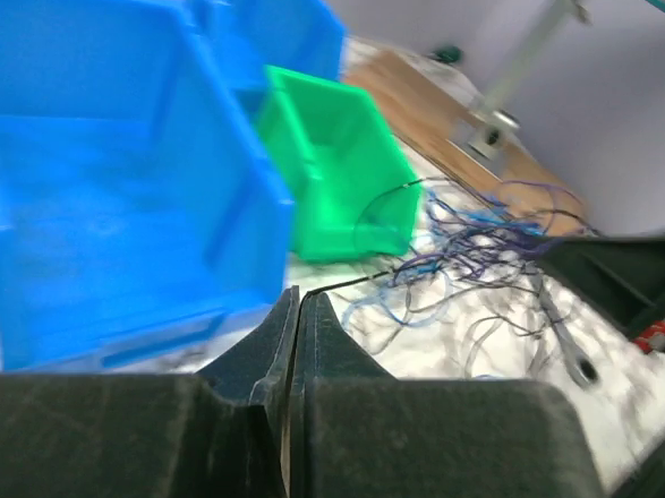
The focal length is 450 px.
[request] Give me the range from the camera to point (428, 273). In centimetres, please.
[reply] approximately 46.8 centimetres
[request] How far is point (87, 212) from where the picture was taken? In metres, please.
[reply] approximately 0.316 metres
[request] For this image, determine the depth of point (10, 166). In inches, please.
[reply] approximately 12.1 inches
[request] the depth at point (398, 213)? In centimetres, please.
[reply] approximately 42.1 centimetres
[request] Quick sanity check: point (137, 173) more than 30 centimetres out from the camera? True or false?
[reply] true
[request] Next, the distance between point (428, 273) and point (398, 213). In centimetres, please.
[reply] approximately 8.5 centimetres
